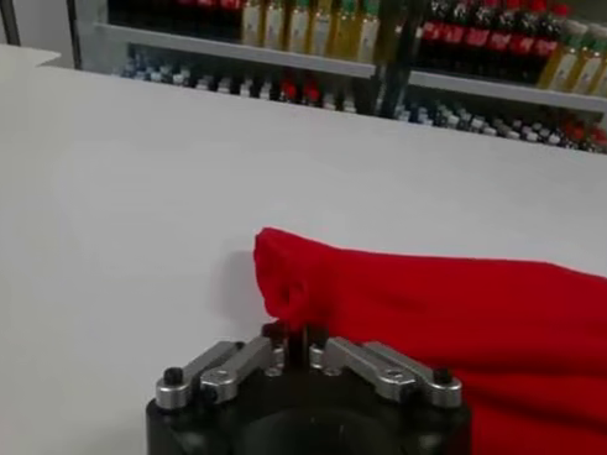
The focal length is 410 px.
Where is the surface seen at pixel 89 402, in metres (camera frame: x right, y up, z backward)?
(-0.098, -0.080, -0.178)

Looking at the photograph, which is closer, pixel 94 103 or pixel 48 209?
pixel 48 209

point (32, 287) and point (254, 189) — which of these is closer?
point (32, 287)

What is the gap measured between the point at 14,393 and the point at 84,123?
30.0 centimetres

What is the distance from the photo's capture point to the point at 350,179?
383mm

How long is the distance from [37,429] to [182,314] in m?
0.09

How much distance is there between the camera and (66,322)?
209 millimetres

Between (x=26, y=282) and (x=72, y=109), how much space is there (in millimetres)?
260

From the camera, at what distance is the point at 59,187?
303 mm

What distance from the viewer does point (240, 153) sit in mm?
392

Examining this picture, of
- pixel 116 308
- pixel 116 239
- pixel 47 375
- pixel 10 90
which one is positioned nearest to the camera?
pixel 47 375

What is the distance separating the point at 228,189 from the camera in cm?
33.7

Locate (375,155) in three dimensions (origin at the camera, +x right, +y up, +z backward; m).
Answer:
(0.074, 0.075, -0.434)

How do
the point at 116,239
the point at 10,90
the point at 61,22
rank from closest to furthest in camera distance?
1. the point at 116,239
2. the point at 10,90
3. the point at 61,22

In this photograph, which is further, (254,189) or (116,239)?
(254,189)

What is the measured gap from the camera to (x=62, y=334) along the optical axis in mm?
203

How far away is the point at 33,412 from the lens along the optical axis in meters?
0.17

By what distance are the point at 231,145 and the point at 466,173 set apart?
0.24m

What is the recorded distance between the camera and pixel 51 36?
1.80m

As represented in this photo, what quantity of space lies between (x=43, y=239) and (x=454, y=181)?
36.2cm

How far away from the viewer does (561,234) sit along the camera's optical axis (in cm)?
36.6

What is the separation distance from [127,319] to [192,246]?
72mm

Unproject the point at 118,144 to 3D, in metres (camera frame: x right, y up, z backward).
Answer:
(-0.175, 0.079, -0.371)
